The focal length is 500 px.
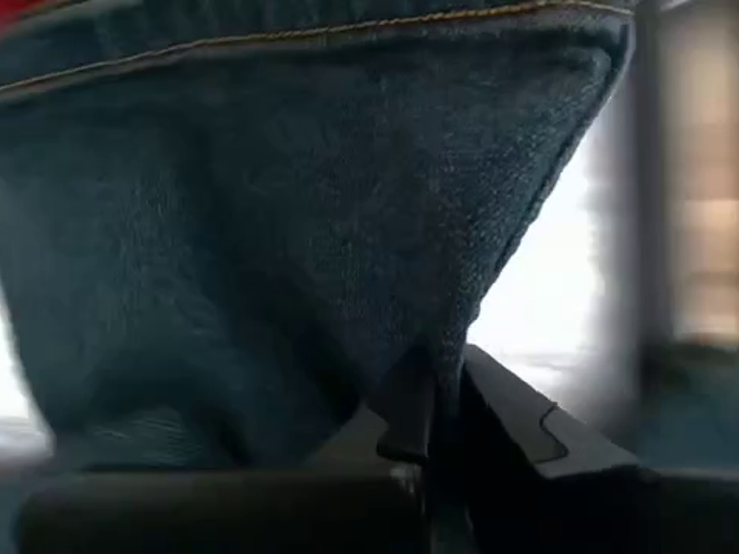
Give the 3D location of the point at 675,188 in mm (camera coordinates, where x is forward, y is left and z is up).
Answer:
(177, -112, 32)

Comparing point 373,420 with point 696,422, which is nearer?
point 373,420

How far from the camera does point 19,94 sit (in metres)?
0.165

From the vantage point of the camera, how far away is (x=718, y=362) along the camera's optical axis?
172 millimetres

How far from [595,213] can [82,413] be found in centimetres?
19.0

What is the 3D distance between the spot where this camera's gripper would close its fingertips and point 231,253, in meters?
0.081

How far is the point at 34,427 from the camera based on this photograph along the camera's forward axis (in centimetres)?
17.0

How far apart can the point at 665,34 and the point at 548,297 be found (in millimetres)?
111

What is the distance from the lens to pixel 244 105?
0.516 ft

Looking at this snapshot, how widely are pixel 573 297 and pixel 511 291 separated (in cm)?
2.2

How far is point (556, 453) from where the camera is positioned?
5.9 centimetres

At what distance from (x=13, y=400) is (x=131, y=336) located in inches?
1.96

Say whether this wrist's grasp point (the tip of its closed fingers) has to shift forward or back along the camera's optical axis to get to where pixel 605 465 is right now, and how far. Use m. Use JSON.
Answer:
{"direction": "back", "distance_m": 0.053}

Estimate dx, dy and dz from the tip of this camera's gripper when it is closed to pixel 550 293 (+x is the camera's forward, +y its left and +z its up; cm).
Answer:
(6.7, -5.0, 1.3)

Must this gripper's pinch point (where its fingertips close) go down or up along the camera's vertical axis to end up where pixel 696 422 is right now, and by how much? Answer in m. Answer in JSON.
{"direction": "down", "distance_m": 0.032}

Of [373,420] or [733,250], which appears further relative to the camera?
[733,250]

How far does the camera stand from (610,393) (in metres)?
0.171

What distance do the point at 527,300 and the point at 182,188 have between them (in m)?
0.122

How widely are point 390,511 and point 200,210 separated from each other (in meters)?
0.143

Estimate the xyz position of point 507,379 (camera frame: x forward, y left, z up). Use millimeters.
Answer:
(83, -23, -17)

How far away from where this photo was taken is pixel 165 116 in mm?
161

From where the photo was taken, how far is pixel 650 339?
0.566ft

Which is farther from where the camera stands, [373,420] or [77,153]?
[77,153]

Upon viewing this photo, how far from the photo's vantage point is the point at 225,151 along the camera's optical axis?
0.159 m

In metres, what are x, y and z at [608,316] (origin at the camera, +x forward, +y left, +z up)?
(0.174, -0.086, -0.014)
